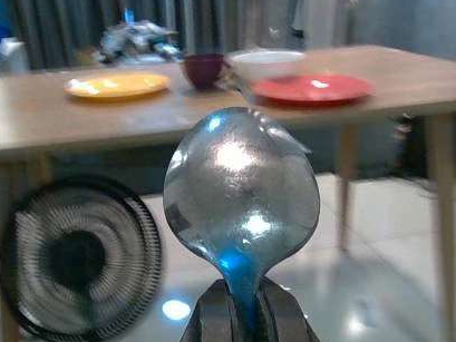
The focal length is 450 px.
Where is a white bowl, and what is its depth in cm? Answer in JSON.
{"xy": [256, 64], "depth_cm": 87.1}
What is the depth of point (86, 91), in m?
0.852
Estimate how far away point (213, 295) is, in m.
0.093
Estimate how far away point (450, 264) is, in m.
0.948
